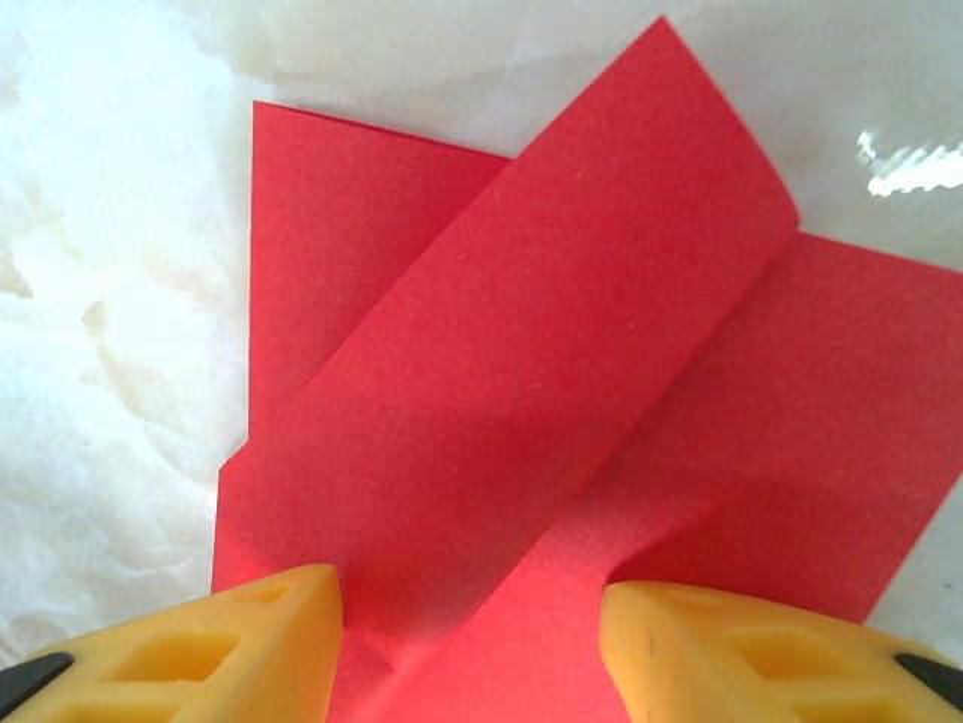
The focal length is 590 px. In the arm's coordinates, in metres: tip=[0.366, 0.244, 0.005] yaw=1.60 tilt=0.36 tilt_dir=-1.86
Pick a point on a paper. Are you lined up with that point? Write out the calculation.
Paper: pixel (626, 302)
Spot straight below the gripper: (486, 591)
Offset right in the image: about 0.017 m
Offset up in the image: about 0.049 m
Image right, in the arm's axes = (cos(yaw), sin(yaw)) = (cos(1.60), sin(1.60)) = (-0.029, 1.000)
Image up, in the arm's axes = (-sin(yaw), cos(yaw)) = (-1.000, -0.029)
Move = offset right * image right + offset up * image up = 0.017 * (-0.029, 1.000) + 0.049 * (-1.000, -0.029) = (-0.049, 0.016) m
Goal = tip + move = (0.366, 0.244) + (-0.049, 0.016) = (0.317, 0.260) m
Distance to move = sqrt((-0.049)^2 + 0.016^2) = 0.052 m
Lined up (within 0.02 m)? 0.052 >= 0.02, so no
